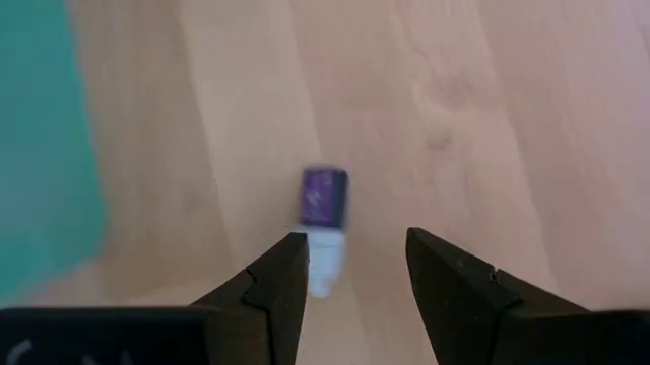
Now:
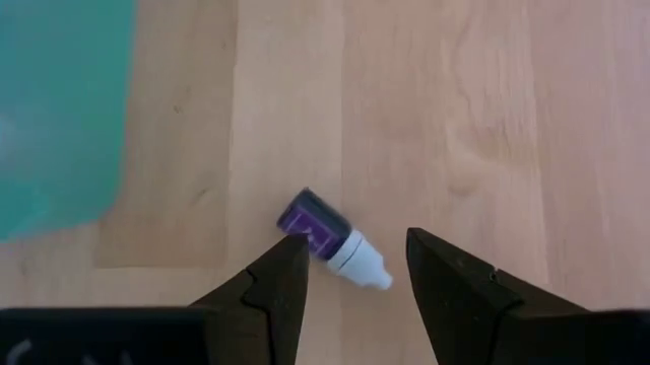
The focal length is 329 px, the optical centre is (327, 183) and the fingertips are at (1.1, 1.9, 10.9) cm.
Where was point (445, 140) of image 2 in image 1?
[413, 101]
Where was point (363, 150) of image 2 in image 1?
[336, 126]
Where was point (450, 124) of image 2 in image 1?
[414, 83]
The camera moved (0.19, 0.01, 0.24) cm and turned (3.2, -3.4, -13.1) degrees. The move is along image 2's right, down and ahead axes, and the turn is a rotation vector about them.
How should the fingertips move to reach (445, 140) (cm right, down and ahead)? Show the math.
Match in image 1: (413, 101)
Lens distortion: small
Corrected for the turn = (413, 101) rotated by (-3.2, 3.4, 13.1) degrees = (448, 143)
Disparity in x = 448 - 445 = 3 px, too small to triangulate
Depth by eye: about 15.1 cm
Right of the camera = (x - centre x) * depth / focal length = (445 - 327) * 15.1 / 329 = 5.4 cm
Down from the camera = (y - centre y) * depth / focal length = (140 - 183) * 15.1 / 329 = -2.0 cm
Offset = (right, down, depth) - fingertips = (5.4, -2.0, 15.1) - (1.1, 1.9, 10.9) = (4.3, -3.9, 4.2) cm
Would closing now pinch that exact spot? no
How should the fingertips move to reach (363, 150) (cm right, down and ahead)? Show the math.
Match in image 1: (336, 126)
Lens distortion: small
Corrected for the turn = (336, 126) rotated by (-3.2, 3.4, 13.1) degrees = (366, 150)
Disparity in x = 366 - 363 = 3 px, too small to triangulate
Depth by eye: about 14.4 cm
Right of the camera = (x - centre x) * depth / focal length = (363 - 327) * 14.4 / 329 = 1.6 cm
Down from the camera = (y - centre y) * depth / focal length = (150 - 183) * 14.4 / 329 = -1.4 cm
Offset = (right, down, depth) - fingertips = (1.6, -1.4, 14.4) - (1.1, 1.9, 10.9) = (0.5, -3.3, 3.5) cm
Would closing now pinch that exact spot? no
